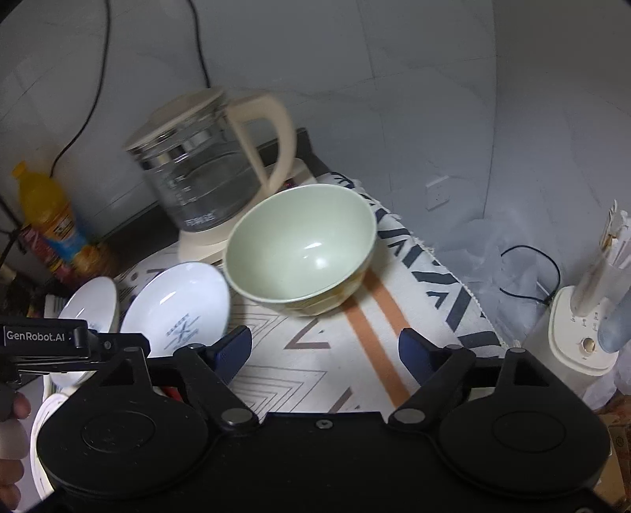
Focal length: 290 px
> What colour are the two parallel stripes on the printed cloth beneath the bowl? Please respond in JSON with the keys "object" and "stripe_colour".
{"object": "printed cloth", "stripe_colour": "orange"}
> How far into the scene is the white plates near column 182, row 304, counting from the camera (inches)? Digits only.
13.8
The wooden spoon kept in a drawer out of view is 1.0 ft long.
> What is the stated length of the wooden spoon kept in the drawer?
1.0 ft
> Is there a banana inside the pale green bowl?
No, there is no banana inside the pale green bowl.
> Using depth, how far is the cloth near column 323, row 367 from the green bowl near column 300, row 249 (inches)? Digits only.
5.9
> From the camera's point of view, which is nearer: the green bowl near column 300, row 249 or the cloth near column 323, row 367?
cloth
> How far is point column 251, row 289 to the white plates near column 182, row 304 (inches)? Digits only.
5.3
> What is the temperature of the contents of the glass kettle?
The temperature of the kettle's contents cannot be determined from the photo.
